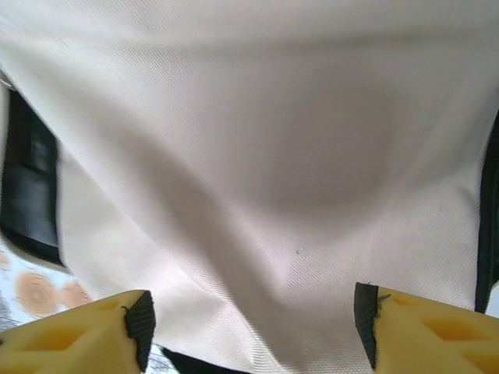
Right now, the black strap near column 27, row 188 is 17.1 cm from the gripper tips.
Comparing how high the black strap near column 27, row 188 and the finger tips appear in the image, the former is higher.
